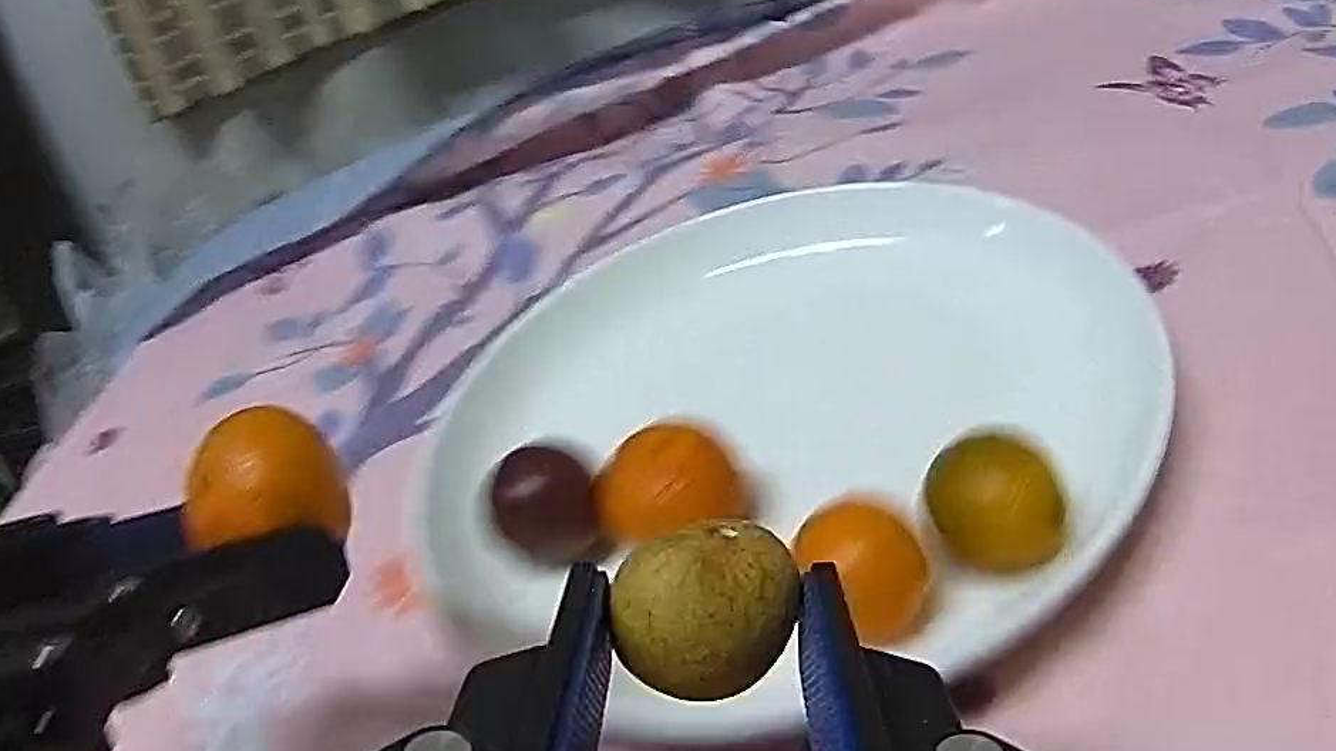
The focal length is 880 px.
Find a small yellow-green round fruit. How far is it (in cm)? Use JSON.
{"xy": [703, 603], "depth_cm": 11.2}
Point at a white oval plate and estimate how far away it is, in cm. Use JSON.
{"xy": [854, 327], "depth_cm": 33.9}
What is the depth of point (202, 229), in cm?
117.8
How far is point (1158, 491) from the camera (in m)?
0.231
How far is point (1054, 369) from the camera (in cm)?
28.1
